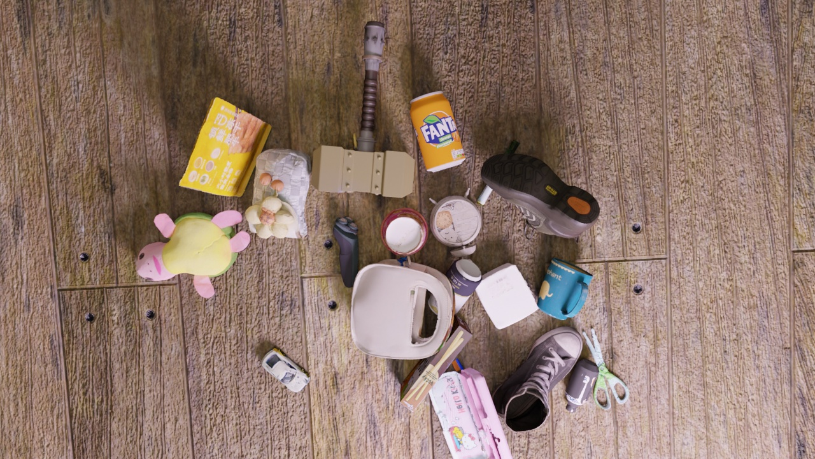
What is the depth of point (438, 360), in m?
1.136
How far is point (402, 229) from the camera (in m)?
1.083
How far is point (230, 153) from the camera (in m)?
1.024
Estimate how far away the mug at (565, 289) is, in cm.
113.8
